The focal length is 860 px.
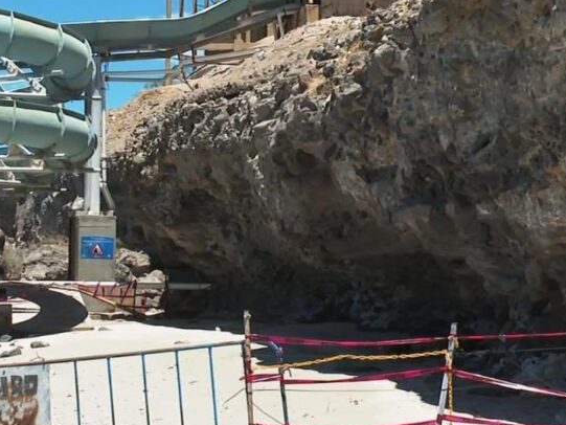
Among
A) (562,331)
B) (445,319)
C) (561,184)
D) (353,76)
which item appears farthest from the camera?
(445,319)

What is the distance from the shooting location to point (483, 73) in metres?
10.7

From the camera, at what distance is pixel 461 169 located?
11598mm

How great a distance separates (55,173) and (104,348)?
8699mm

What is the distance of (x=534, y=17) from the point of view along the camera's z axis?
9.62 meters

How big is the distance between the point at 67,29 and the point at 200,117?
176 inches

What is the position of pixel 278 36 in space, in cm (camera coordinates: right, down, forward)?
(-13, -562, 2720)

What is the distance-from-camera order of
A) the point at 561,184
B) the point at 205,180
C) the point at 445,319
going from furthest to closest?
the point at 205,180
the point at 445,319
the point at 561,184

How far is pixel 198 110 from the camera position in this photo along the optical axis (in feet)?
66.2

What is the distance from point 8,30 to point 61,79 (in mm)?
3456

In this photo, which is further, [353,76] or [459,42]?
[353,76]

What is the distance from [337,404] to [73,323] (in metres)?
13.0

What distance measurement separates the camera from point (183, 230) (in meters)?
22.9

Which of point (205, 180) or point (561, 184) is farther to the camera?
point (205, 180)

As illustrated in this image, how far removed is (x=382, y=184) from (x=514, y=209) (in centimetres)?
351

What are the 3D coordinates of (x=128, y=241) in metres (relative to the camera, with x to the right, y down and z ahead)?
(-4.83, 0.90, 26.86)

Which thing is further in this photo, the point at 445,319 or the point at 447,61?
the point at 445,319

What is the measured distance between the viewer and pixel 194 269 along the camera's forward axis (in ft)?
81.6

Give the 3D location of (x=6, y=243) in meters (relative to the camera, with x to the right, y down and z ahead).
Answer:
(-13.16, 1.47, 41.14)

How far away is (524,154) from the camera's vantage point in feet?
33.4

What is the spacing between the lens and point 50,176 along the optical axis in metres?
25.7

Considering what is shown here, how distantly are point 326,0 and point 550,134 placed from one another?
12743mm

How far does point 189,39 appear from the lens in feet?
96.6
